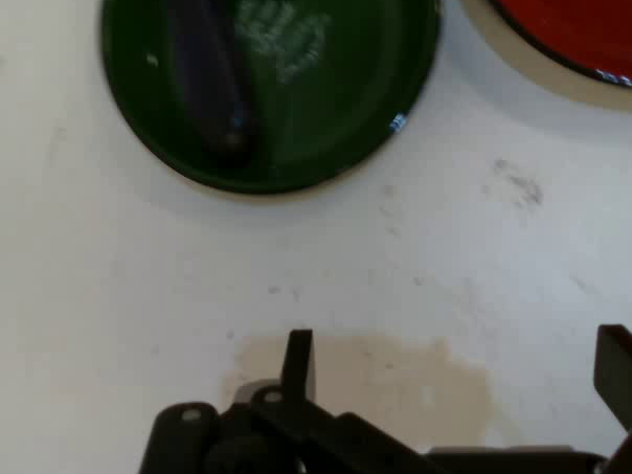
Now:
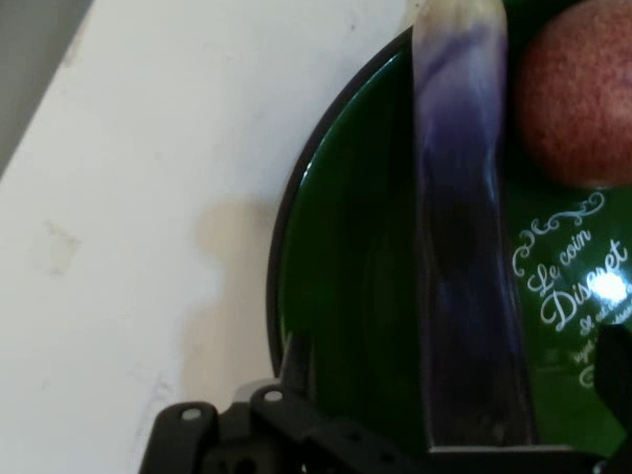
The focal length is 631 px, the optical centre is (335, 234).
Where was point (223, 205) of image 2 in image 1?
[79, 23]
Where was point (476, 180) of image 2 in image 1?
out of view
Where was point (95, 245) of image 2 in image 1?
[10, 59]
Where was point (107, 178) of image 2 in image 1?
[13, 20]
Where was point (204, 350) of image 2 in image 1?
[76, 106]
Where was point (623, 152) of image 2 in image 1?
out of view
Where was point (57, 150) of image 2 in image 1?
out of view
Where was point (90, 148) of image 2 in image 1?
[3, 6]
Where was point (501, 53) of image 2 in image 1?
out of view
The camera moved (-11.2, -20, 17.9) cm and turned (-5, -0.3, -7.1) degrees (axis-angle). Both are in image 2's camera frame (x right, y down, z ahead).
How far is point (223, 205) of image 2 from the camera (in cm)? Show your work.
In image 1: (79, 23)
Lens distortion: small
With the camera's turn undone = (79, 23) rotated by (5, 0.3, 7.1) degrees = (106, -71)
Disparity in y = -71 - 205 = -276 px
Pixels from centre = -71 - 234 = -305 px
Depth = (focal length * move down - pixels from centre * move ahead) / disparity = (631 * (-20) - (-305) * 17.9) / (-276) = (-12620 - (-5459.5)) / (-276) = -7160.5 / (-276) = 25.9 cm
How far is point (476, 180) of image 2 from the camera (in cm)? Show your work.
In image 1: out of view, so can't triangulate
Estimated depth ≈ 19.7 cm
